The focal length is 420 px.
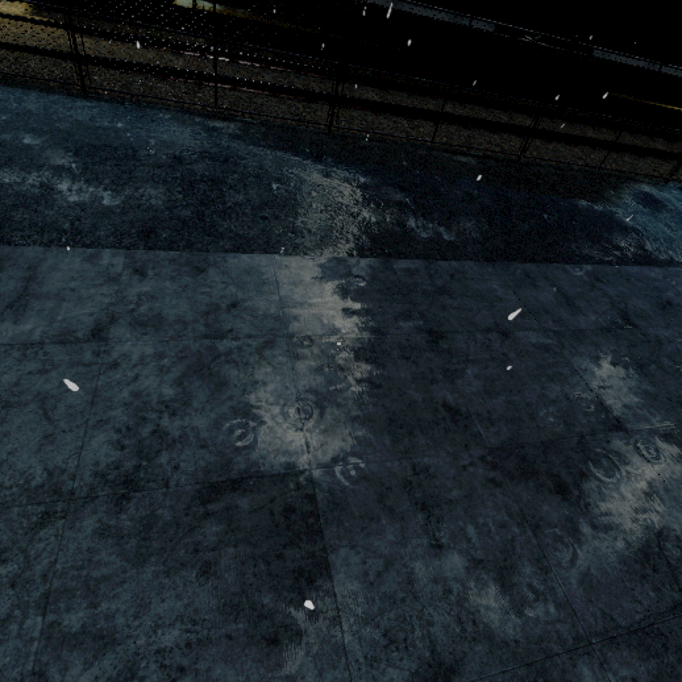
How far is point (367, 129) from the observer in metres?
8.27

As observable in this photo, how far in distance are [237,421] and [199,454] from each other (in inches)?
13.3

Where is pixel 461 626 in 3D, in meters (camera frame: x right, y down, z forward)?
(0.66, 1.56, 2.33)

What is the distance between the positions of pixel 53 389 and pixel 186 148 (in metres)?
4.75

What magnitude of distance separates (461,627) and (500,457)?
4.01 feet

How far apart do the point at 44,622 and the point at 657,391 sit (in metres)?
5.00

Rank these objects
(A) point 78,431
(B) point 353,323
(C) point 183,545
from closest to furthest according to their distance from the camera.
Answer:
1. (C) point 183,545
2. (A) point 78,431
3. (B) point 353,323

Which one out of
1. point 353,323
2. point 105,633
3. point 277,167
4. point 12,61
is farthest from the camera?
point 12,61

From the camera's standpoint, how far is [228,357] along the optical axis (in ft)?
11.1

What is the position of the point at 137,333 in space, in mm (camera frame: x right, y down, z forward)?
(-1612, -63, 3370)

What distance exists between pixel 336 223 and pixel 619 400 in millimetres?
4117

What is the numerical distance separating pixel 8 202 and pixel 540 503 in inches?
245

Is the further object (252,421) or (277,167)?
(277,167)

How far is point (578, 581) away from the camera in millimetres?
2620

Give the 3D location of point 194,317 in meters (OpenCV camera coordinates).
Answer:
(-1.25, -0.20, 3.61)

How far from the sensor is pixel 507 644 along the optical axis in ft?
7.57

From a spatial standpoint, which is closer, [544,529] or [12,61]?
[544,529]

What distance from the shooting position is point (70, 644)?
78.2 inches

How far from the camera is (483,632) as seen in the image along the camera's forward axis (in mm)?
2327

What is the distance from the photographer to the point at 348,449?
9.77 ft

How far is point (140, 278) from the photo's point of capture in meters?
3.83

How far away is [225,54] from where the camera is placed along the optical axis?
9.45 metres

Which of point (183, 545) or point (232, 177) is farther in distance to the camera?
point (232, 177)
